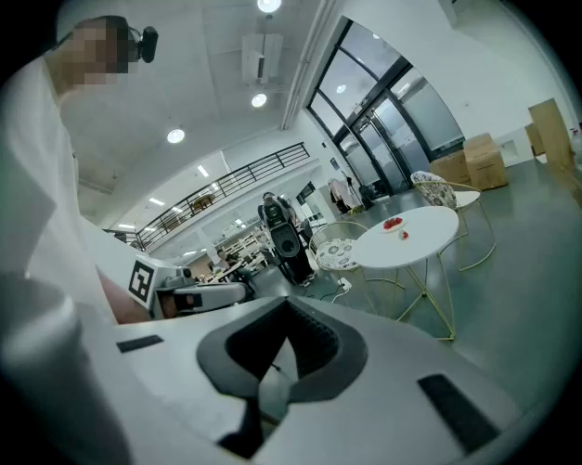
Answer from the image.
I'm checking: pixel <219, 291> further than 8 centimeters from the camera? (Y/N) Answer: Y
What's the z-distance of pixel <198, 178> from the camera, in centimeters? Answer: Somewhere near 456.1 centimeters.
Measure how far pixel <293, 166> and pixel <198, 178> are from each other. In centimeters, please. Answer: I'd say 372.9 centimeters.
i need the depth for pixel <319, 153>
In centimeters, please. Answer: Estimated at 499.3 centimeters.
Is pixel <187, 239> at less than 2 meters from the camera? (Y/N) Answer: N
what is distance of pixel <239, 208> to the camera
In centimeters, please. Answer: Looks like 490.1 centimeters.
